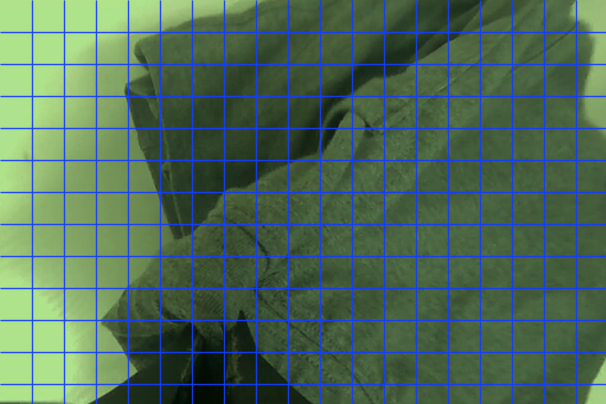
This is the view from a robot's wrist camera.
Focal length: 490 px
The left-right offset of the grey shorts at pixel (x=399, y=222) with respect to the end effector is 3.1 inches right.
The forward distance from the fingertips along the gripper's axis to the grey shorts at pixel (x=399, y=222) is 2.8 inches.
